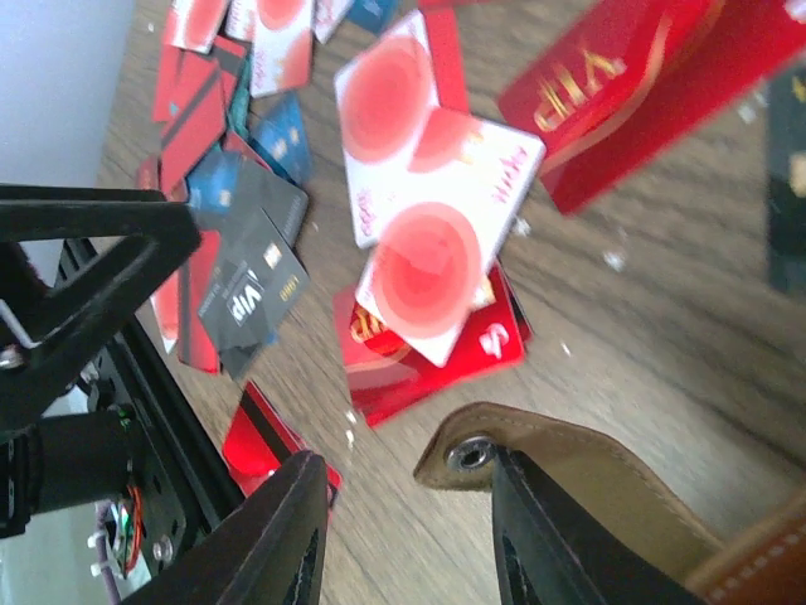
(1) For an observer way out past the red card at pixel [261, 441] and the black VIP card at pixel [785, 240], facing the camera, which would be the foreground object, the red card at pixel [261, 441] or the black VIP card at pixel [785, 240]?
Solution: the red card
(2) In a top-to-bottom list of what's in the photo, would the black VIP card at pixel [785, 240] be placed after the red card at pixel [261, 441]?
Solution: no
(3) Dragging a cursor across the photo from the left edge to the right edge, which would it pass first, the red card at pixel [261, 441] or the black VIP card at pixel [785, 240]?
Solution: the red card
(4) If the wrist camera rolled 180 degrees about its lens axis, on which side of the red card at pixel [261, 441] would the black VIP card at pixel [785, 240] appear, right or left?
Solution: left
(5) Considering only the black VIP card at pixel [785, 240] and the red card at pixel [261, 441], is the black VIP card at pixel [785, 240] in the background or the foreground?
Solution: the foreground
